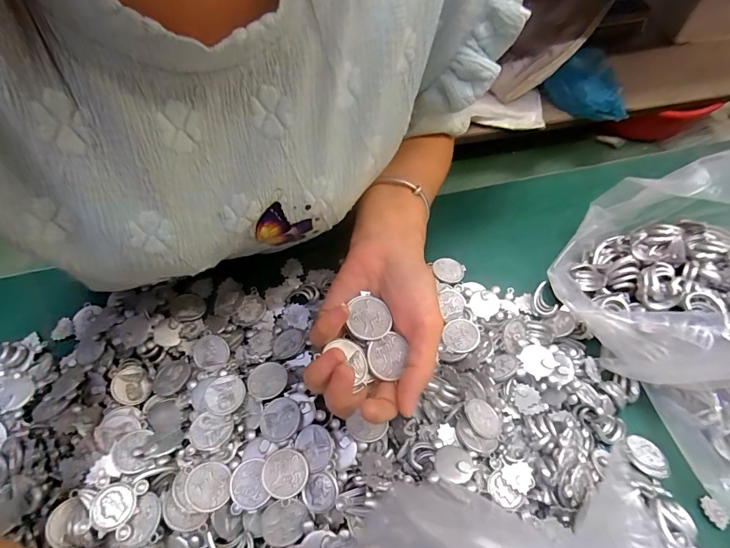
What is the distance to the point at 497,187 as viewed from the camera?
0.429 m

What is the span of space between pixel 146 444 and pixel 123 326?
4.19 inches

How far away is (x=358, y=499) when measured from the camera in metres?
0.272

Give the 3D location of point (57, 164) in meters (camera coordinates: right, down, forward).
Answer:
(-0.135, -0.048, 0.175)

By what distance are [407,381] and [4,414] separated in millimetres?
314

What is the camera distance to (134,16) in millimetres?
148

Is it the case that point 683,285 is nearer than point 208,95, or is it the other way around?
point 208,95

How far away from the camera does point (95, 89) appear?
0.166m

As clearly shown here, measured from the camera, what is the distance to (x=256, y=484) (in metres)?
0.259

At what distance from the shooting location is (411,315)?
244 millimetres

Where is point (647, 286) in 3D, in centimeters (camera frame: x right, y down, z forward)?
(22.4, 1.0, 31.7)

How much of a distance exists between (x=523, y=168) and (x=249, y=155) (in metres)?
1.481

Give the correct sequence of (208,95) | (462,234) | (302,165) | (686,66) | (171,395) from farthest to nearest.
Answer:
(686,66) → (462,234) → (171,395) → (302,165) → (208,95)

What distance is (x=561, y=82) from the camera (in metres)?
1.160

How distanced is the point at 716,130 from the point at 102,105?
1911 mm

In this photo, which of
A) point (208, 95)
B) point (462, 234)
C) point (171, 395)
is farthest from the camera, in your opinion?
point (462, 234)

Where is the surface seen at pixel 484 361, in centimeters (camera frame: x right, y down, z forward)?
(9.5, 7.0, 31.7)

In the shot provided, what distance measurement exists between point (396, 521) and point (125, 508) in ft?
0.551

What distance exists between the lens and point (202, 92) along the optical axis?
190mm

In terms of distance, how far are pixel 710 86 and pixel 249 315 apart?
1.579 metres

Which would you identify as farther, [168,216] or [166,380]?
[166,380]

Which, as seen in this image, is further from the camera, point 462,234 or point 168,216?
point 462,234

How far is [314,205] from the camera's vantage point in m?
0.248
